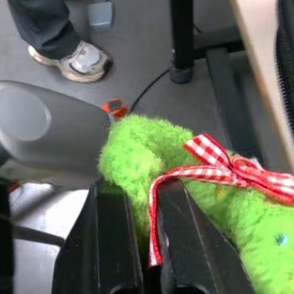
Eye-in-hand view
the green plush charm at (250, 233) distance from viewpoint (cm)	9.0
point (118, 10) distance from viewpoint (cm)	119.4
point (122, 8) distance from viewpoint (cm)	119.5
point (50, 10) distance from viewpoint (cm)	92.6
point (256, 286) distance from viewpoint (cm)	8.4
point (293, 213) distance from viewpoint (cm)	9.2
